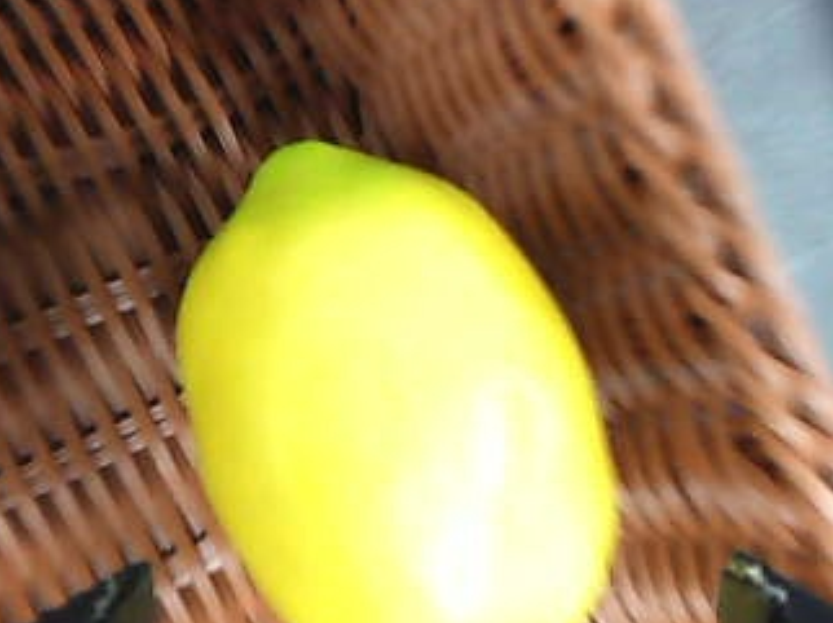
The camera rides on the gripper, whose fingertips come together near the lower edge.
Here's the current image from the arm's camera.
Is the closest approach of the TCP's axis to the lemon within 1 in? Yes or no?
Yes

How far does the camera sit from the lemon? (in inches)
I'd estimate 5.8 in.

